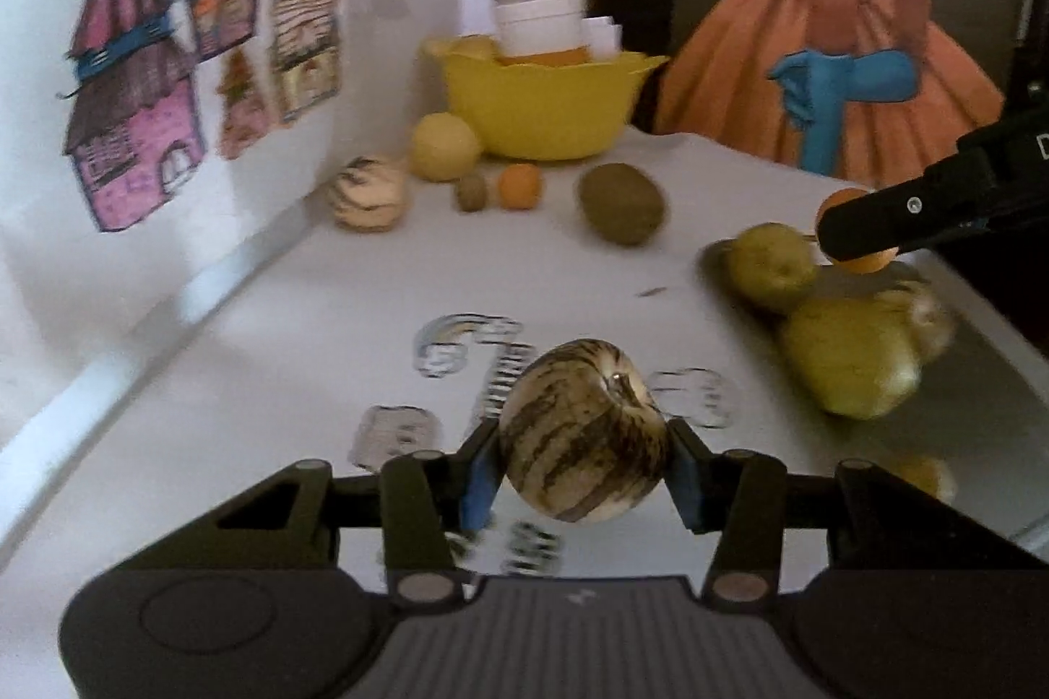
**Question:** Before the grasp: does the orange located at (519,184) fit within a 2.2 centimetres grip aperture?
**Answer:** nope

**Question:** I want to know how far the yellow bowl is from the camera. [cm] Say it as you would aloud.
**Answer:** forty-one centimetres

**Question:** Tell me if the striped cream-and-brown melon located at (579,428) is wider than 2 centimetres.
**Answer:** yep

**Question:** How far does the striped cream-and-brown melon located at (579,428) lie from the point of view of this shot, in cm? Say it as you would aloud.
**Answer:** twelve centimetres

